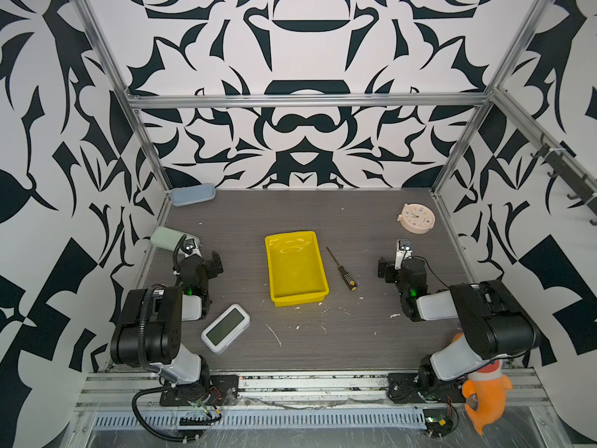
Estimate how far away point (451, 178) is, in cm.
119.4
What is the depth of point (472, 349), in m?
0.496
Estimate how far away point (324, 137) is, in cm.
109.4
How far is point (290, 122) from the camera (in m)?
1.047
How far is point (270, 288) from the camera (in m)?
0.866
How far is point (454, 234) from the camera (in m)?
1.144
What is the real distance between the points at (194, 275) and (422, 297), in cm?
57.2
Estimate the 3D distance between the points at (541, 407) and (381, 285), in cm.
48.5
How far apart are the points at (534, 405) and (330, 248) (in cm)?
68.8
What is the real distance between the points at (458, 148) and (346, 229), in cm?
53.0
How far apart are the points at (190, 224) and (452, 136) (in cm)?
109.4
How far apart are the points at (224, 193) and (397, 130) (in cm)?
75.3
